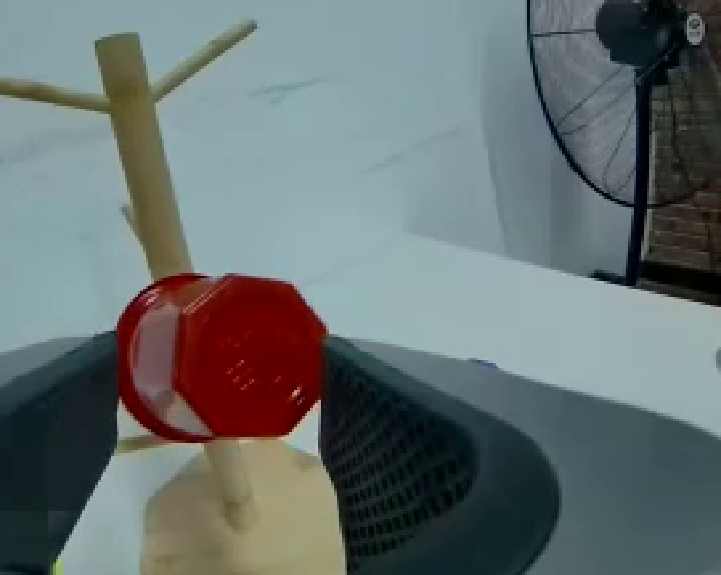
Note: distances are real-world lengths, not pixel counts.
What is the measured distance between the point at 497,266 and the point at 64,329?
0.569 m

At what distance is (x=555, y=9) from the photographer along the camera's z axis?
658 mm

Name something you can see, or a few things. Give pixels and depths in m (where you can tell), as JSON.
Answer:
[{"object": "mug tree", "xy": [147, 152], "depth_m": 0.148}, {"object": "red cup", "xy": [218, 356]}]

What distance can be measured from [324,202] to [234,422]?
517mm

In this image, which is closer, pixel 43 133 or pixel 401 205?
pixel 43 133

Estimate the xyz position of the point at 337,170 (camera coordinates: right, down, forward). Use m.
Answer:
(-0.029, -0.170, 0.587)

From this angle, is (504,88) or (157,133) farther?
(504,88)

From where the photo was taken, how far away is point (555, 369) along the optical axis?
422 mm

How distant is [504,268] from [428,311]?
14.6cm

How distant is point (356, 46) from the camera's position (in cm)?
54.5

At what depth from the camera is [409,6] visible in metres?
0.603

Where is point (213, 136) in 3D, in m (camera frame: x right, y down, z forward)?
(-0.171, -0.176, 0.431)

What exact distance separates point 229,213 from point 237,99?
14.7 centimetres

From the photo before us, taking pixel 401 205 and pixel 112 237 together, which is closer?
pixel 112 237

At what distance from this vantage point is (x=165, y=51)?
1.156 feet

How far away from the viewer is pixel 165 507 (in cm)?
29.5

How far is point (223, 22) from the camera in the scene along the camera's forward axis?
0.388m

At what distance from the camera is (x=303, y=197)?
55.5 centimetres
